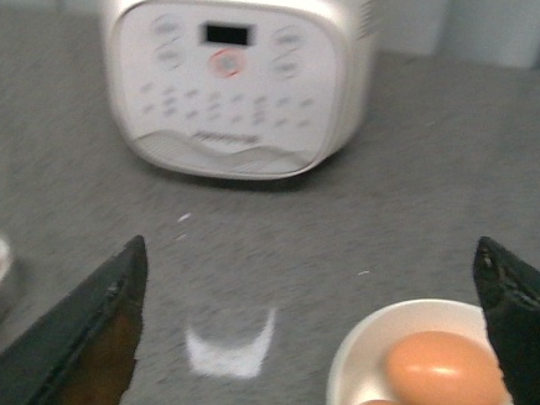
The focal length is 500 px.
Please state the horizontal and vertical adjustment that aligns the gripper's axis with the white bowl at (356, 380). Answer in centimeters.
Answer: right by 3.6, then down by 14.4
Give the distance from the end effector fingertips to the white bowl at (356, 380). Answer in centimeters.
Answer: 16.3
